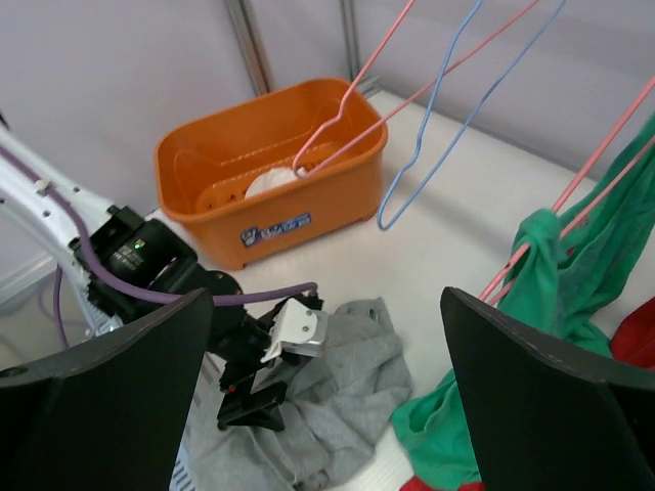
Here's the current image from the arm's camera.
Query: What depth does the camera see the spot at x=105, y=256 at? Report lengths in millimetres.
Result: roughly 360 mm
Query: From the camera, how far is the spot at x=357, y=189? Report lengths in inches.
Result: roughly 25.9 in
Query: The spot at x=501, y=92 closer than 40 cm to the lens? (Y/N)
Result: N
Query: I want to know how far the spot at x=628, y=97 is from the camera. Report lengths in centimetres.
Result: roughly 62.7 cm
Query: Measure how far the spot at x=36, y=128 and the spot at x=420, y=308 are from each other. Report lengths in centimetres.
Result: roughly 72.9 cm
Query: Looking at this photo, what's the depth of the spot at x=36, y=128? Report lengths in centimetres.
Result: roughly 69.7 cm
